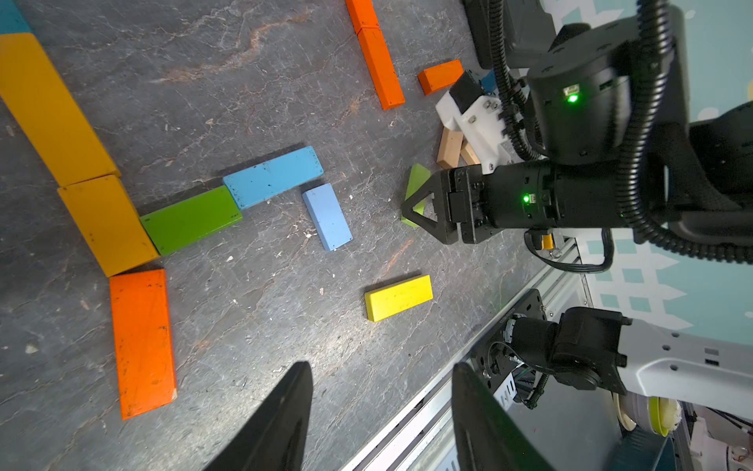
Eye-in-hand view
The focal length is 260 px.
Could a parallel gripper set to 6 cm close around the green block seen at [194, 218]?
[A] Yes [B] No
A

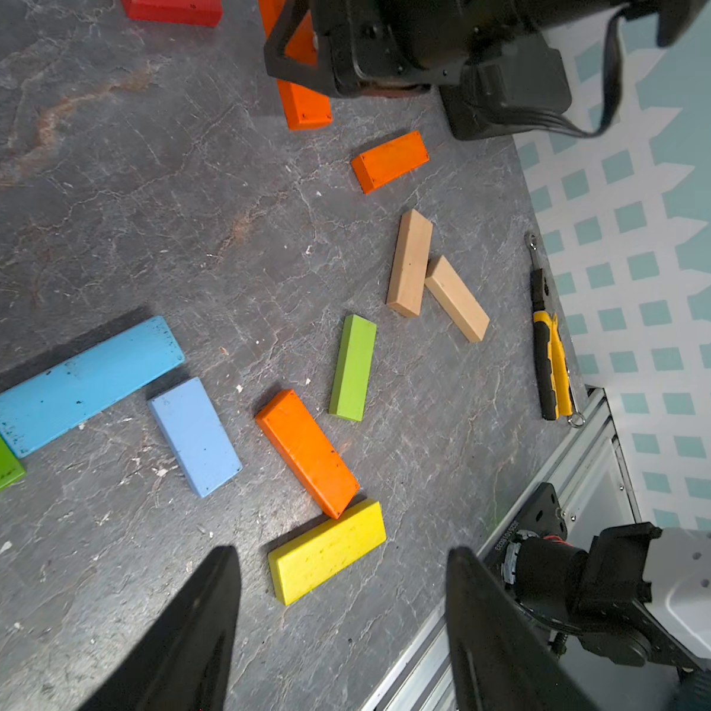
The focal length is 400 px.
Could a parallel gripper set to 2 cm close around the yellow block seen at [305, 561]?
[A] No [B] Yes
A

